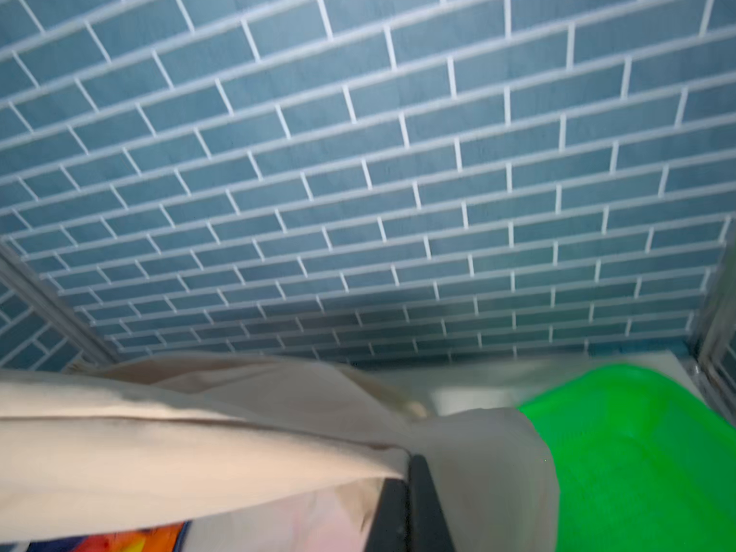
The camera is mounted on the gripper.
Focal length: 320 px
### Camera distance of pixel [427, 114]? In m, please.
Estimated at 0.392 metres.

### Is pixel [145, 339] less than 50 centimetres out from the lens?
no

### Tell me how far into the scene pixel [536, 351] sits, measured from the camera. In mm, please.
About 561 millimetres.

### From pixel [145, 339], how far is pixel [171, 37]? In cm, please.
About 60.2 centimetres, straight-line.

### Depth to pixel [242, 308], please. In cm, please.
Roughly 66.9 centimetres from the viewpoint.

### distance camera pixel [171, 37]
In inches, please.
It's about 16.1 inches away.

